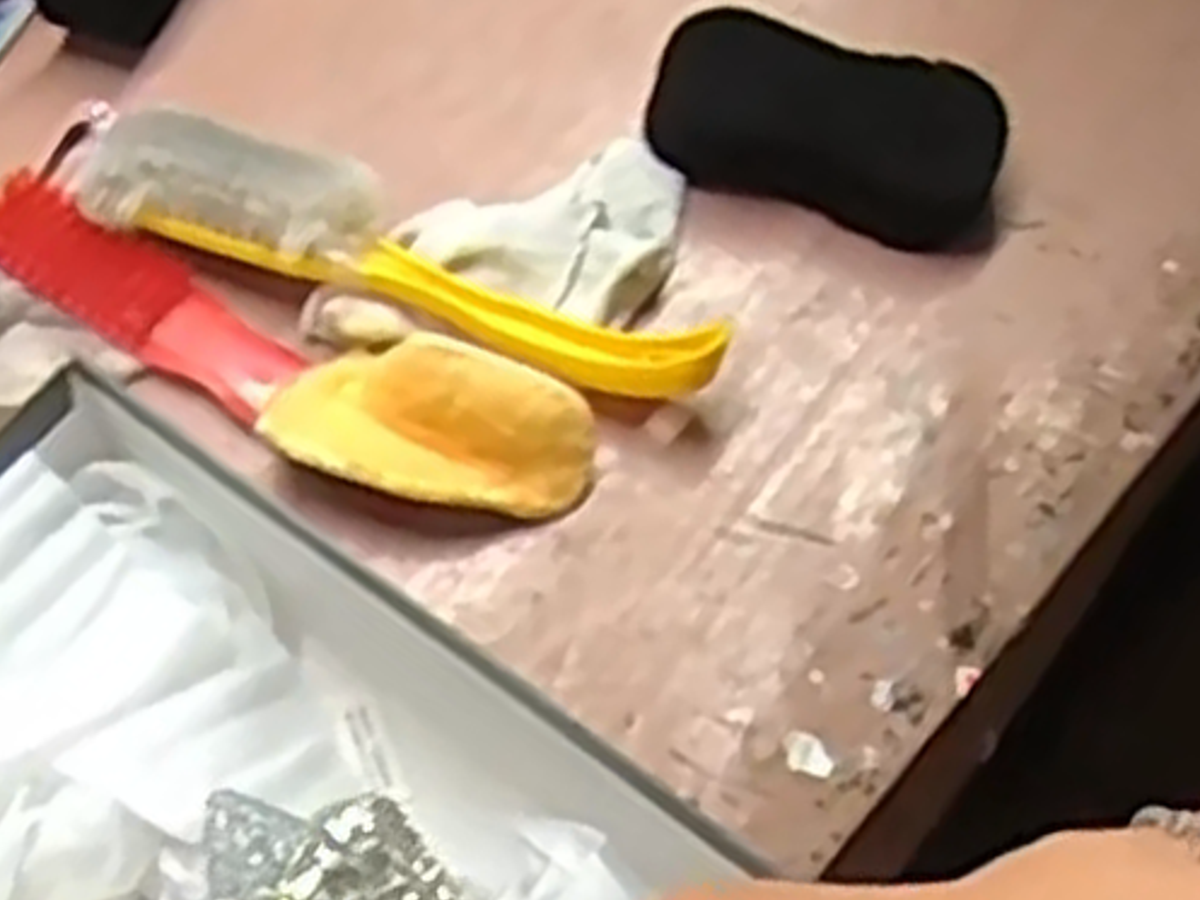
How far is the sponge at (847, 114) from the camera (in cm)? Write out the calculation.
Edge pixels: (653, 80), (1000, 175)
Real size across the view ~ 13.2 cm
Size in pixels = sqrt((1000 - 653)**2 + (175 - 80)**2) = 360 px
Focal length ~ 1740 px
Distance from the camera = focal length * real size / size in pixels = 1740 * 13.2 / 360 = 63.8 cm
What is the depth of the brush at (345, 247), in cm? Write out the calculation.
Edge pixels: (86, 143), (720, 366)
Real size across the view ~ 23.4 cm
Size in pixels = sqrt((720 - 86)**2 + (366 - 143)**2) = 672 px
Distance from the camera = focal length * real size / size in pixels = 1740 * 23.4 / 672 = 60.6 cm
